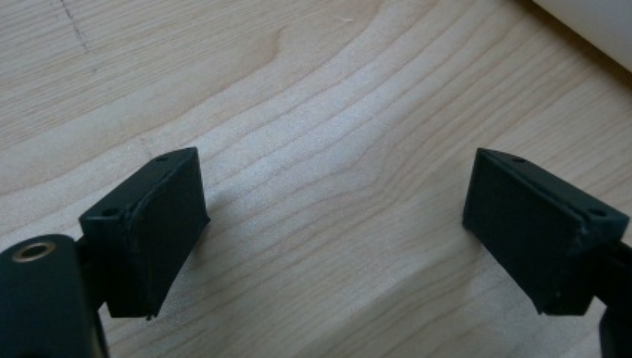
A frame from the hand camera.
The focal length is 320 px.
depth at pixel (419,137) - 12 cm
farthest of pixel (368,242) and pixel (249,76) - pixel (249,76)
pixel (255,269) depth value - 10 cm
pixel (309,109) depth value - 13 cm
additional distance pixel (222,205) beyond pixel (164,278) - 4 cm
